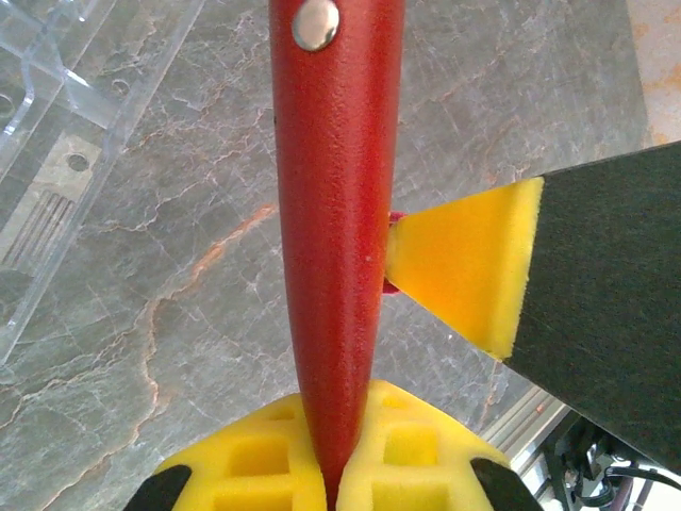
From the lens, the spot at pixel (292, 83) is about five centimetres away.
Straight-line distance, the spot at pixel (408, 280) to the spot at pixel (504, 331): three centimetres.
The spot at pixel (222, 442) has a depth from the camera of seven centimetres.
The spot at pixel (475, 360) appears at a camera distance of thirty centimetres.
The segment joining the spot at pixel (441, 67) and the spot at pixel (222, 442) has a length of twenty-nine centimetres.
The depth of the spot at pixel (408, 280) is ten centimetres.
As far as I can tell, the spot at pixel (644, 262) is seven centimetres from the camera.
Looking through the camera, the spot at pixel (441, 67) is about twenty-nine centimetres away.
